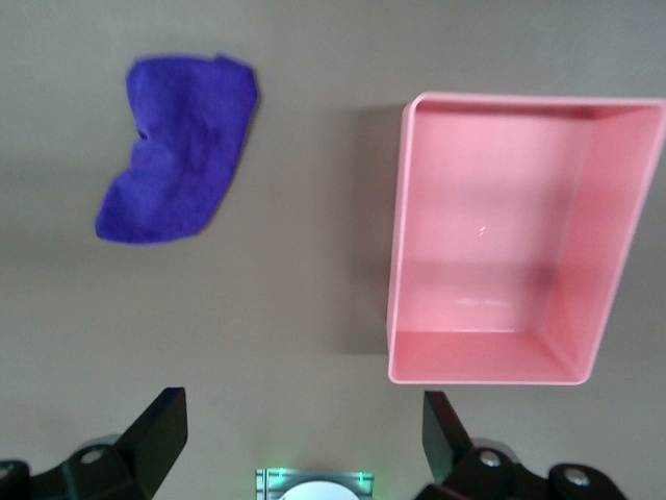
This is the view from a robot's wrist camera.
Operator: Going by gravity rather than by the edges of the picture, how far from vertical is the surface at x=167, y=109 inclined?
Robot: 59°
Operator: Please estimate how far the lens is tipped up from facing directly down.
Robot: 21°
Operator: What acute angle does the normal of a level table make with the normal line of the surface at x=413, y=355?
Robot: 88°
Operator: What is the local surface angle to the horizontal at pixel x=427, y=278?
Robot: 1°
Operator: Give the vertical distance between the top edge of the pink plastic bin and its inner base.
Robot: 9.4 cm
